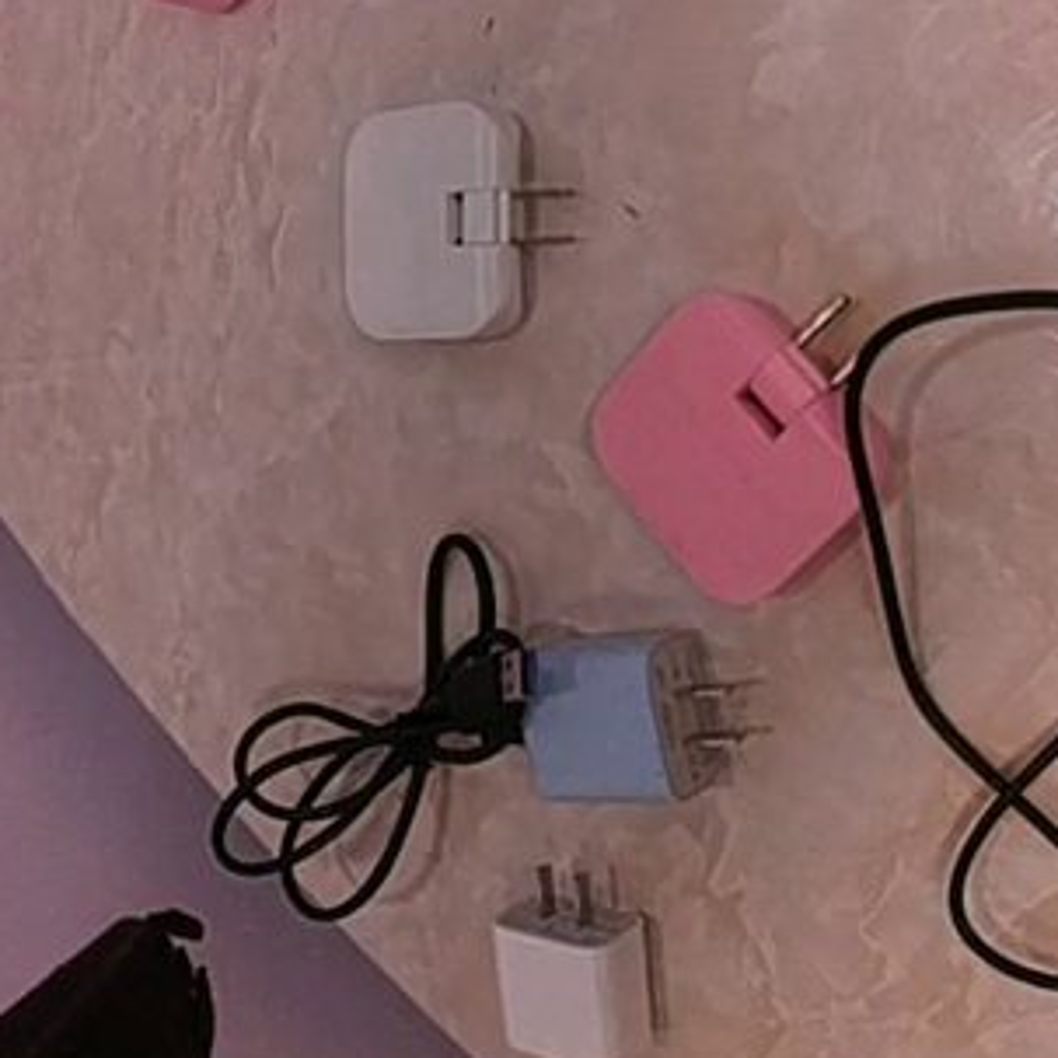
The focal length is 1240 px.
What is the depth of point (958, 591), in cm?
28.0
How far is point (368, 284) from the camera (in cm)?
34.4
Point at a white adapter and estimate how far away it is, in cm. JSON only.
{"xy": [438, 211], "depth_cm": 33.0}
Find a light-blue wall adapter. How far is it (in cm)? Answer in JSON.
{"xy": [626, 724], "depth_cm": 29.6}
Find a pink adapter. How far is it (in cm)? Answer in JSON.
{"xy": [717, 431], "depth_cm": 29.1}
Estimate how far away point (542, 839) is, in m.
0.35
